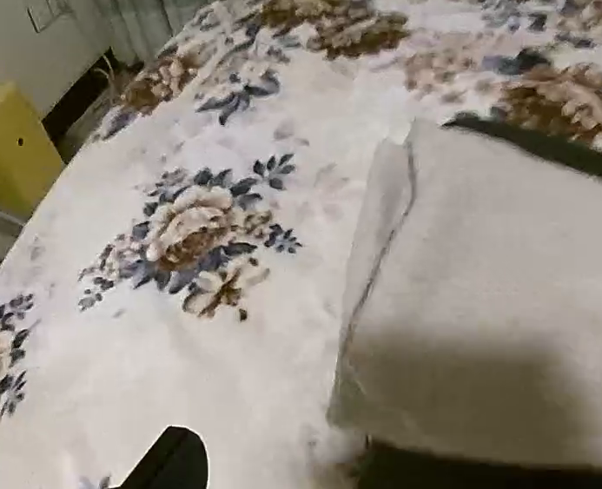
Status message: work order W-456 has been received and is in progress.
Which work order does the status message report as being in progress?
Work order W-456.
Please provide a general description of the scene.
A white fabric printed with brown, pink and blue flowers is spread across most of the view, with a plain pale folded cloth on the right. Part of a yellow object is visible at the left edge, near a pale wall. Dark shapes, which may belong to the gripper, appear along the bottom edge.
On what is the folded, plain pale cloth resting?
It is resting on a bed-like surface covered with a floral-patterned fabric.
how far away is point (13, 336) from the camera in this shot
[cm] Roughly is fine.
It's about 46 centimeters away.
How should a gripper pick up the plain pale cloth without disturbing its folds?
It should grasp the folded layers together firmly but gently and lift them slowly, keeping the cloth level.
